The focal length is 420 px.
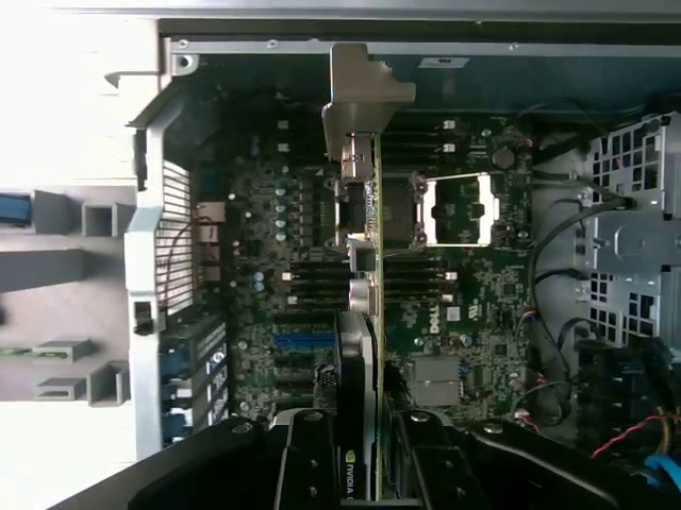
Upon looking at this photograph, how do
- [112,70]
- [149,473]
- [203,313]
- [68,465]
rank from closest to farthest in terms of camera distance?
[149,473] < [112,70] < [203,313] < [68,465]

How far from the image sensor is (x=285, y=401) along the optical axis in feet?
1.295

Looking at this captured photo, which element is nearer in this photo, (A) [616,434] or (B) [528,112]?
(A) [616,434]

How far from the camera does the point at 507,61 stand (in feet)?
0.853

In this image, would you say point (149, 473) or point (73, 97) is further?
point (73, 97)

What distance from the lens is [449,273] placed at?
37.5 centimetres

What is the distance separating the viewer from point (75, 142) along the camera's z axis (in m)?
0.397

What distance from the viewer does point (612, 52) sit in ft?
0.791

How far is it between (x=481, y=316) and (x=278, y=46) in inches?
11.46

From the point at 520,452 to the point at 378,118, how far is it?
10.2cm

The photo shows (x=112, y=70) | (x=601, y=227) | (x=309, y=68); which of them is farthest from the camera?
(x=601, y=227)

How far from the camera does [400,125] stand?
0.382 meters

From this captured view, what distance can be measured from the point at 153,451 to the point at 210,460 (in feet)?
0.620

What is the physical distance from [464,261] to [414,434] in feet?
1.031

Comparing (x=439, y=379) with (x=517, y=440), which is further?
(x=439, y=379)

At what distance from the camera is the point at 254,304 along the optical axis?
390 mm

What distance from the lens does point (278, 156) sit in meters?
0.381

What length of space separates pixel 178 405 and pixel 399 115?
300mm

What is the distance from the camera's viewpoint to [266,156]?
38.2 centimetres

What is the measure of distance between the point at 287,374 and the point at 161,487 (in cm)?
32.3

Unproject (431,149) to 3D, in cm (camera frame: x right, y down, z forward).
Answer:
(8.4, -10.1, 38.2)

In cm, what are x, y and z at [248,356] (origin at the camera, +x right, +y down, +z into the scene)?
(-8.5, 9.1, 39.2)

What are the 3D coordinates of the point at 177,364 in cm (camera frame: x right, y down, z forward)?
(-10.8, 7.0, 27.7)
